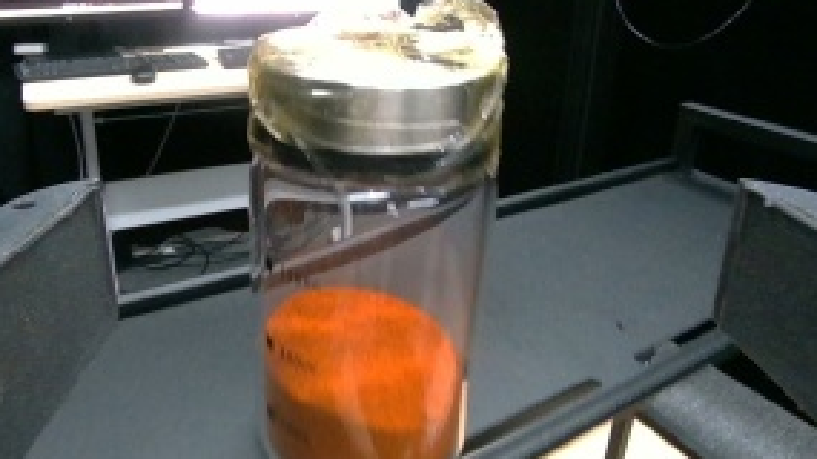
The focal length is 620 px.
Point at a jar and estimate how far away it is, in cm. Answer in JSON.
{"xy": [374, 87], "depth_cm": 11.0}
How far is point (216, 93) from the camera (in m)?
1.434
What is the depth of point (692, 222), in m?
0.299
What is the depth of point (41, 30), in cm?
166.2
